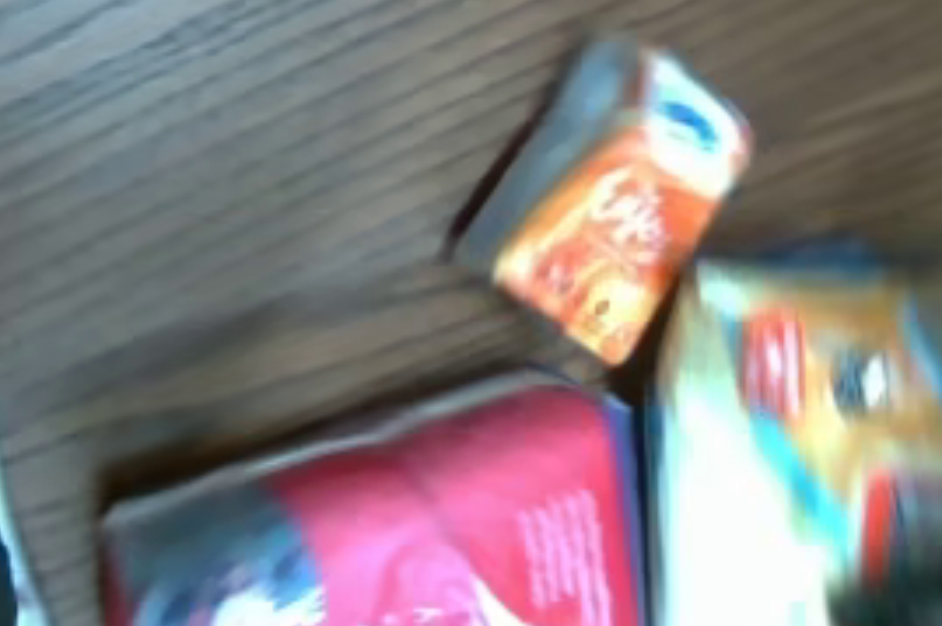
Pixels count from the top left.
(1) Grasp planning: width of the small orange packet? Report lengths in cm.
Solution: approximately 5.4 centimetres
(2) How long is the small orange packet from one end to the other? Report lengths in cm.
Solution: approximately 7.6 centimetres
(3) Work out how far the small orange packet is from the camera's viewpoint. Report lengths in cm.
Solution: approximately 29.2 centimetres
